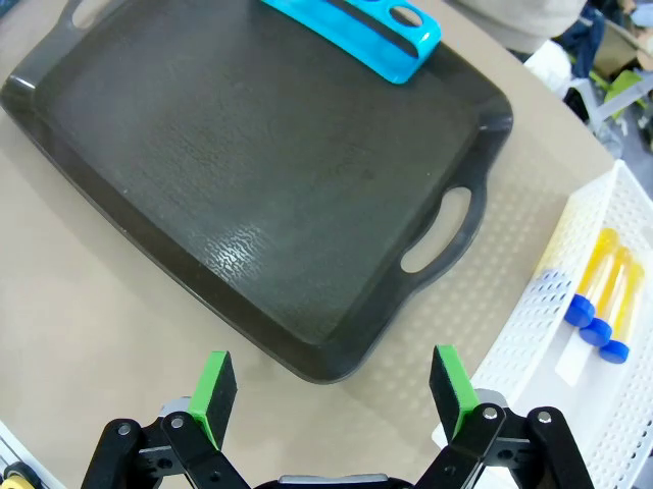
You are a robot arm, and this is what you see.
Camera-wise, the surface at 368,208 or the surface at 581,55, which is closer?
The surface at 368,208.
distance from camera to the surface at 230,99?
0.270 meters.
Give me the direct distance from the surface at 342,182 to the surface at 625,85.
1.983 meters.
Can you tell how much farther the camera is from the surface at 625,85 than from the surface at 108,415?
1.068 meters.
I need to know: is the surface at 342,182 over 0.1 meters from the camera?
Yes.
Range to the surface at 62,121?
0.246 meters.
